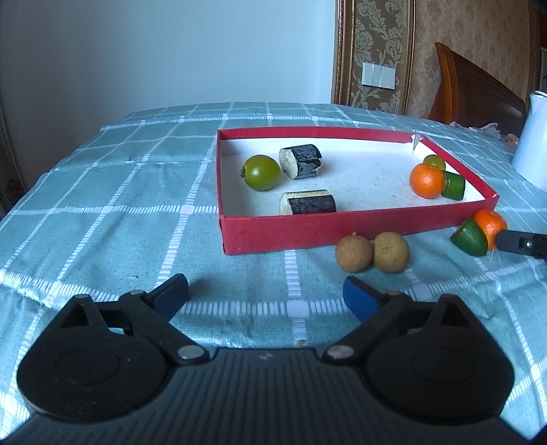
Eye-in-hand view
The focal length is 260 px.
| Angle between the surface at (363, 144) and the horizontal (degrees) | 55 |
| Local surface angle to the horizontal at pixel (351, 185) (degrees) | 2 |
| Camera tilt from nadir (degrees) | 52 |
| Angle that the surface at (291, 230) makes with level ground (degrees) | 84 |
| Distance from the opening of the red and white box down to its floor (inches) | 1.2 |
